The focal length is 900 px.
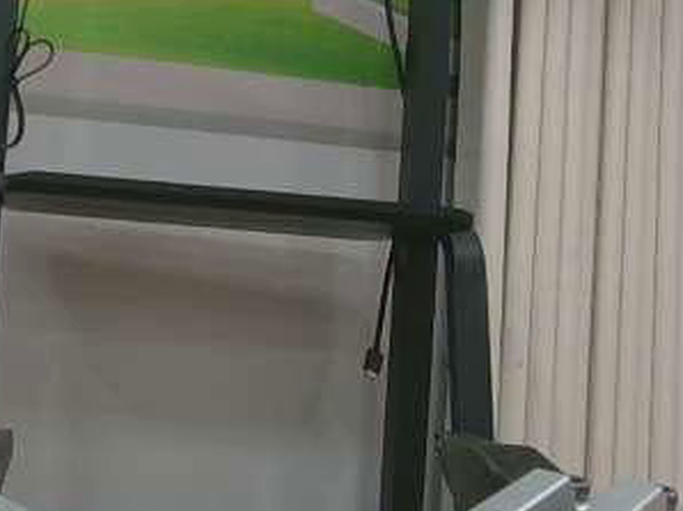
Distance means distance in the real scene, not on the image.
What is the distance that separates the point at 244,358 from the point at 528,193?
0.414 m

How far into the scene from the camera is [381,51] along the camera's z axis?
4.121 ft

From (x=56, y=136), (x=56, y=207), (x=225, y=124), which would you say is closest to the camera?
(x=56, y=207)

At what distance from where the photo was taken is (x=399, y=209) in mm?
917

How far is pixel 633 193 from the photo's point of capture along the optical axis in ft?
4.020

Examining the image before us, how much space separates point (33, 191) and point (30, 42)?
0.856 feet

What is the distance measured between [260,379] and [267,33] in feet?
1.510

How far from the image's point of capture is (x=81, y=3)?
1.097 metres

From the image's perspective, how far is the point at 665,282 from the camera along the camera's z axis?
4.065 ft

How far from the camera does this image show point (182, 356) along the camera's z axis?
1.145 m

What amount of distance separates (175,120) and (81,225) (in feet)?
0.605

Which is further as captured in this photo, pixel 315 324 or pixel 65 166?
pixel 315 324

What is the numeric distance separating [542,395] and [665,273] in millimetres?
237

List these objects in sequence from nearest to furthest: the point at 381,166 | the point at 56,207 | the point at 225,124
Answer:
the point at 56,207 < the point at 225,124 < the point at 381,166

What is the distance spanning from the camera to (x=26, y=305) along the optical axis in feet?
3.507

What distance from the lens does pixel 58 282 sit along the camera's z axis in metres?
1.084

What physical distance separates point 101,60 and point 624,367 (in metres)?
0.771

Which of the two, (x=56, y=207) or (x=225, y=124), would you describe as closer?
(x=56, y=207)

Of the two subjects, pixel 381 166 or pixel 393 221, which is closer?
pixel 393 221

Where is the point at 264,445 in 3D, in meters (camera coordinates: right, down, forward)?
(-0.103, 0.252, 1.186)

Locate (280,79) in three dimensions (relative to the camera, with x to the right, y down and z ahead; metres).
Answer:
(-0.083, -0.236, 1.199)

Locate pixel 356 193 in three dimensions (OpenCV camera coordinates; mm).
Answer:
(17, -84, 1237)

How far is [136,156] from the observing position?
1.125 meters
